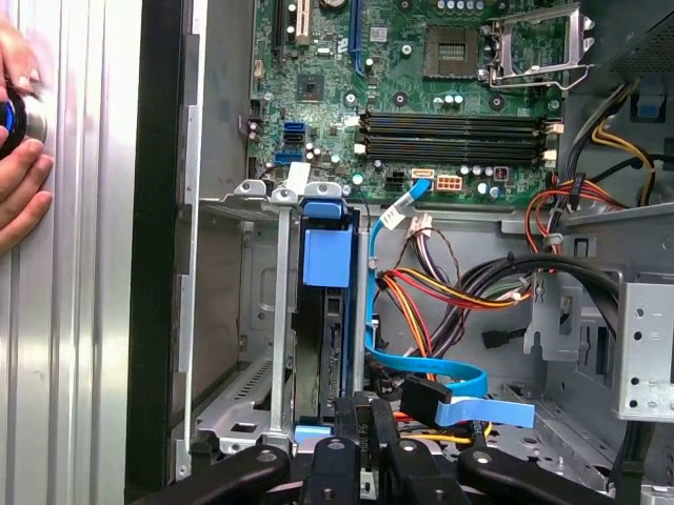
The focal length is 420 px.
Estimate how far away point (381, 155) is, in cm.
32.3
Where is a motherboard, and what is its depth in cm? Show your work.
Pixel: (371, 89)
Edges: (250, 96), (562, 103)
Apparent span = √((562 − 250)² + (103 − 96)²) = 312 px
True span ≈ 24.4 cm
Distance = focal length × true span / apparent span = 420 × 24.4 / 312 = 32.8 cm
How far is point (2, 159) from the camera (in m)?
0.338
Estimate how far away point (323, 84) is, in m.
0.332
